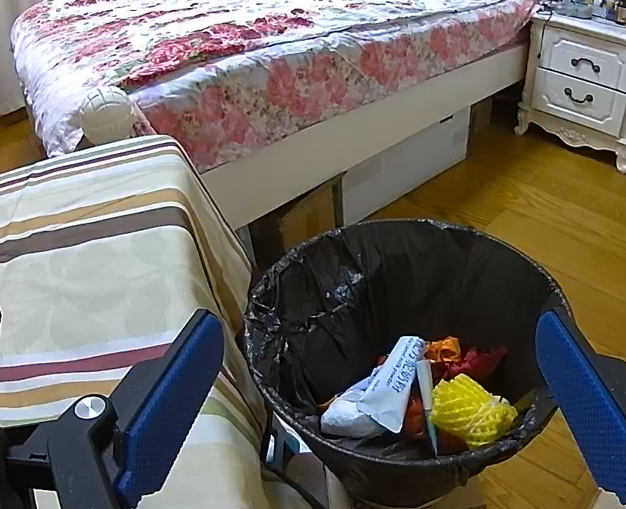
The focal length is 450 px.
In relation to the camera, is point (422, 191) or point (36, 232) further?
point (422, 191)

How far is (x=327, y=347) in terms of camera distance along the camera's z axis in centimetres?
41.6

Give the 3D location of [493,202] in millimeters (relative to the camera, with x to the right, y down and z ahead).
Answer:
(595, -167, 1391)

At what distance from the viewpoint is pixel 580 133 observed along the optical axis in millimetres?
1521

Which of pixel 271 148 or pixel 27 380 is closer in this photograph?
pixel 27 380

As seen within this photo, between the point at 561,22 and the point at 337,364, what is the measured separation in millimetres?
1594

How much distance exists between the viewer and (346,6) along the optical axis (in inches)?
41.09

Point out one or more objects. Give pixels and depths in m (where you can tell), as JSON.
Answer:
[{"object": "wood floor", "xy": [562, 223], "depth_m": 1.269}, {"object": "yellow foam net", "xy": [471, 408]}, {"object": "white wrapper", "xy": [380, 386], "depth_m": 0.373}]

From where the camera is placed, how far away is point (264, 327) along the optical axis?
35.4 cm

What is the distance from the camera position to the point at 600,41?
4.121 ft

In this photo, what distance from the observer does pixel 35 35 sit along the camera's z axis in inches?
48.36

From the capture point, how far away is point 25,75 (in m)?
1.049

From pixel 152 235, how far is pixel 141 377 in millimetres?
275

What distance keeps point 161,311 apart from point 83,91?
0.593m

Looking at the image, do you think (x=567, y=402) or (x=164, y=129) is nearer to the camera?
(x=567, y=402)

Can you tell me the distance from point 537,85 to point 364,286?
5.140 ft

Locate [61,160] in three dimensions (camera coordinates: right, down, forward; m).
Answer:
(-0.305, -0.100, 0.466)

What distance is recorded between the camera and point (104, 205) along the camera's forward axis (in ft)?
1.243
